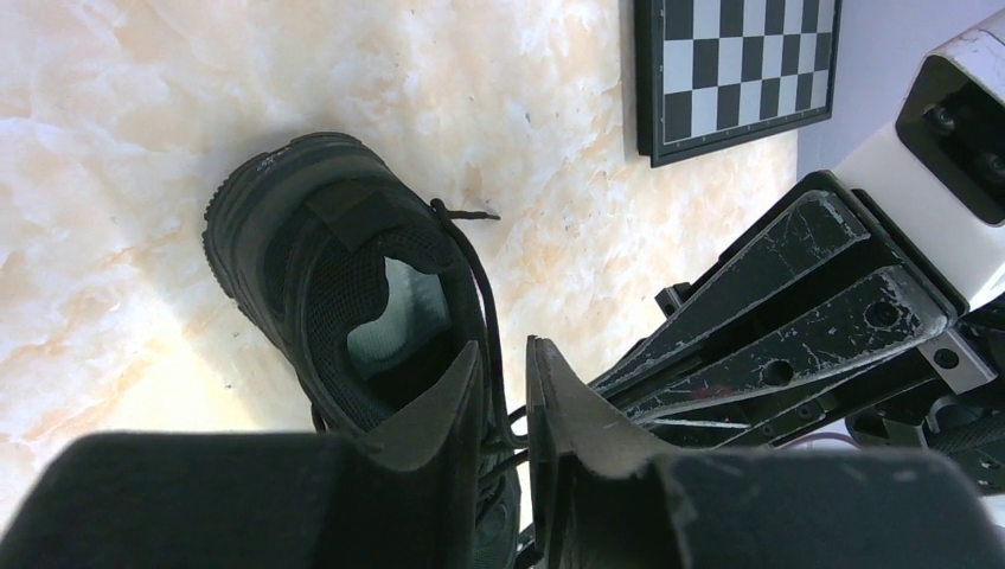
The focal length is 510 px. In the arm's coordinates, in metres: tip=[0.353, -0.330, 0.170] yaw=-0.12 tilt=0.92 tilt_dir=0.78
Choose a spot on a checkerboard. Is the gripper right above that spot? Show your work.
Checkerboard: pixel (741, 53)
Where the gripper would land: (325, 276)
Offset right in the picture ≈ 0.346 m
Offset up in the picture ≈ 0.154 m
Picture right, in the arm's axes = (cos(yaw), sin(yaw)) = (cos(-0.12), sin(-0.12)) = (0.993, -0.120)
Picture up, in the arm's axes = (-sin(yaw), cos(yaw)) = (0.120, 0.993)
Move = offset right * picture right + offset up * picture up = 0.346 * (0.993, -0.120) + 0.154 * (0.120, 0.993) = (0.362, 0.111) m
Goal = tip + move = (0.353, -0.330) + (0.362, 0.111) = (0.715, -0.219) m
Distance to move = sqrt(0.362^2 + 0.111^2) = 0.379 m
Lined up (within 0.02 m)? 0.379 >= 0.02, so no
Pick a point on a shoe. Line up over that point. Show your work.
Shoe: pixel (344, 261)
Where the gripper would land: (325, 276)
Offset right in the picture ≈ -0.030 m, after correcting for the viewing angle (in raw pixels, the point is right of the landing spot)
Offset up in the picture ≈ 0.024 m
Picture right, in the arm's axes = (cos(yaw), sin(yaw)) = (cos(-0.12), sin(-0.12)) = (0.993, -0.120)
Picture up, in the arm's axes = (-sin(yaw), cos(yaw)) = (0.120, 0.993)
Move = offset right * picture right + offset up * picture up = -0.030 * (0.993, -0.120) + 0.024 * (0.120, 0.993) = (-0.027, 0.027) m
Goal = tip + move = (0.353, -0.330) + (-0.027, 0.027) = (0.326, -0.303) m
Distance to move = sqrt((-0.027)^2 + 0.027^2) = 0.038 m
Lined up before moving (within 0.02 m)? 0.038 >= 0.02, so no
